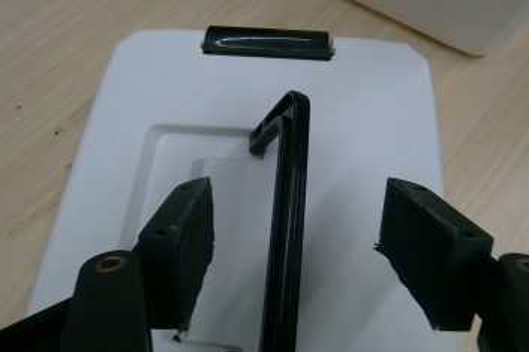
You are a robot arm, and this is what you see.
the black latch depth: 6.8 inches
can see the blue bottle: no
bin pixel: (460, 18)
the thin black handle @ (288, 186) camera distance: 4.0 inches
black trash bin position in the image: no black trash bin in this image
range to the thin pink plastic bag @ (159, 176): no thin pink plastic bag in view
